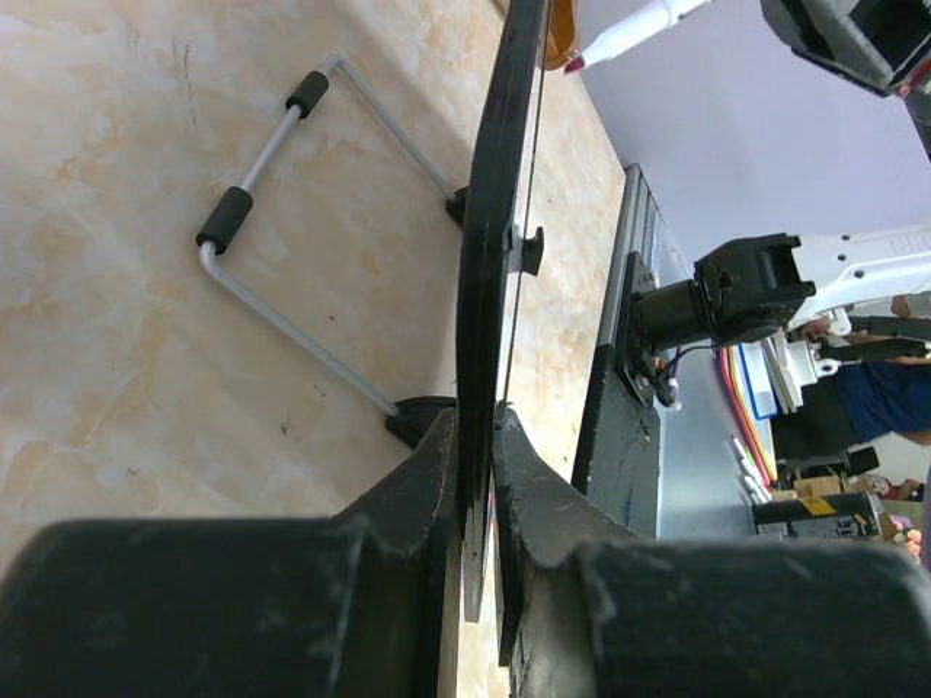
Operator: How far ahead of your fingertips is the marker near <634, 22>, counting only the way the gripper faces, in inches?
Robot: 4.3
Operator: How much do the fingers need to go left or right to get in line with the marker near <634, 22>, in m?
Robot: 0.049 to the right
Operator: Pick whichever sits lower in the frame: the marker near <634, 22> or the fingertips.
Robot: the fingertips
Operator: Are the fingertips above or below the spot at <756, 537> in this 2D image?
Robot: above
